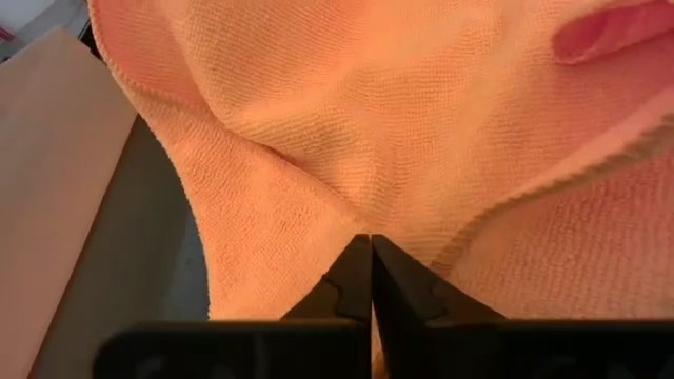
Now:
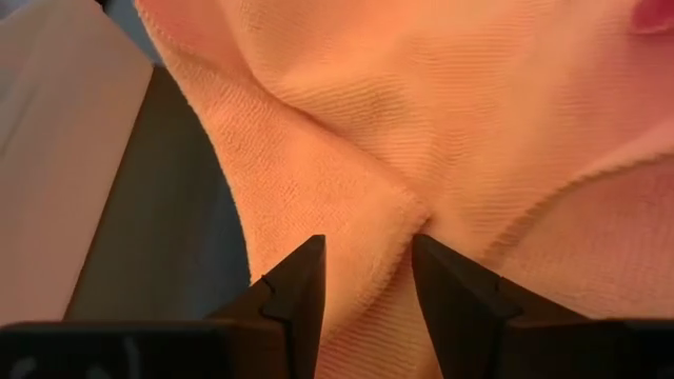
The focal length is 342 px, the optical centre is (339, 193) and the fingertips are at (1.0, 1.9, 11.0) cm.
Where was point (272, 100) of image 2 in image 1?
[233, 133]
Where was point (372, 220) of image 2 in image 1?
[323, 248]
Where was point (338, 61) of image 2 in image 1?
[292, 96]
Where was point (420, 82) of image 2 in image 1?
[369, 114]
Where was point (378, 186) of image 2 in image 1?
[328, 214]
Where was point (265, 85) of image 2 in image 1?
[223, 121]
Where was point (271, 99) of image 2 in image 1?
[231, 133]
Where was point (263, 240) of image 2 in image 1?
[224, 269]
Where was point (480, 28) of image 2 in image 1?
[423, 58]
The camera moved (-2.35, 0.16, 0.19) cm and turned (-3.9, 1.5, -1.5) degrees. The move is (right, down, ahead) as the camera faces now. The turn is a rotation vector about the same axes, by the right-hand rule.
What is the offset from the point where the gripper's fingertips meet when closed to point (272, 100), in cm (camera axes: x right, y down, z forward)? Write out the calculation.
Match in image 1: (233, 133)
Lens distortion: small
With the camera's turn undone = (233, 133) rotated by (3.9, -1.5, 1.5) degrees = (223, 105)
Disparity in x = 223 - 272 = -49 px
Pixels from centre = 223 - 339 = -116 px
Depth = (focal length * move right - pixels from centre * move ahead) / disparity = (342 * (-2.35) - (-116) * 0.19) / (-49) = (-803.7 - (-22.04)) / (-49) = -781.66 / (-49) = 16.0 cm
Right of the camera = (x - centre x) * depth / focal length = (272 - 339) * 16.0 / 342 = -3.1 cm
Down from the camera = (y - centre y) * depth / focal length = (100 - 193) * 16.0 / 342 = -4.4 cm
From the fingertips = (right, down, depth) - fingertips = (-3.1, -4.4, 16.0) - (1.0, 1.9, 11.0) = (-4.1, -6.3, 5.0) cm
Between the fingers? no
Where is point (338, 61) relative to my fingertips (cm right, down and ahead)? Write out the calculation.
Match in image 1: (292, 96)
Lens distortion: small
With the camera's turn undone = (292, 96) rotated by (3.9, -1.5, 1.5) degrees = (285, 69)
Disparity in x = 285 - 338 = -53 px
Pixels from centre = 285 - 339 = -54 px
Depth = (focal length * move right - pixels from centre * move ahead) / disparity = (342 * (-2.35) - (-54) * 0.19) / (-53) = (-803.7 - (-10.26)) / (-53) = -793.44 / (-53) = 15.0 cm
Right of the camera = (x - centre x) * depth / focal length = (338 - 339) * 15.0 / 342 = 0.0 cm
Down from the camera = (y - centre y) * depth / focal length = (61 - 193) * 15.0 / 342 = -5.8 cm
From the fingertips = (right, down, depth) - fingertips = (0.0, -5.8, 15.0) - (1.0, 1.9, 11.0) = (-1.0, -7.7, 4.0) cm
Between the fingers? no
